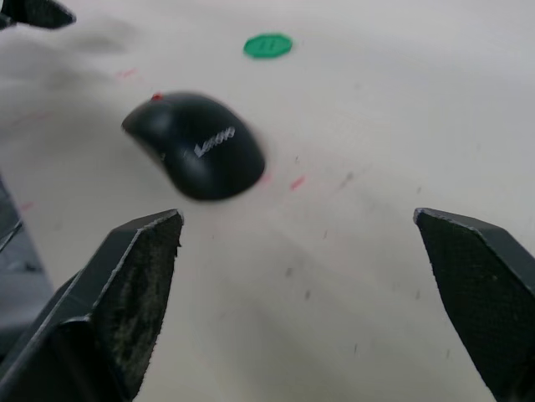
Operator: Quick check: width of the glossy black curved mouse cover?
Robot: About 5.5 centimeters.
